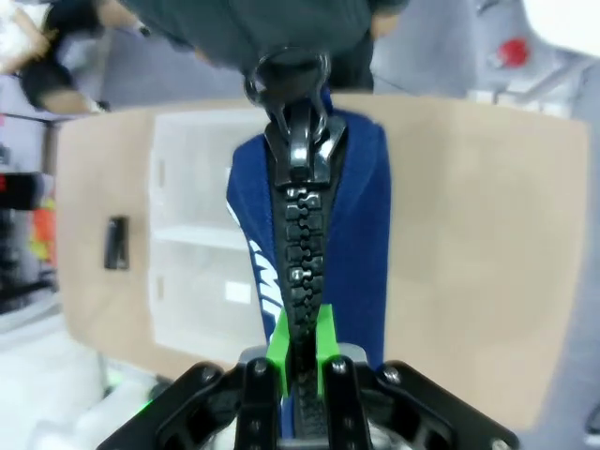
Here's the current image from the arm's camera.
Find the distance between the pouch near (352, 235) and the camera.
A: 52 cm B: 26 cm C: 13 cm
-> C
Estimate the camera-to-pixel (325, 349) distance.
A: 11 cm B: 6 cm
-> A
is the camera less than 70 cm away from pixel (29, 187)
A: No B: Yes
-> A
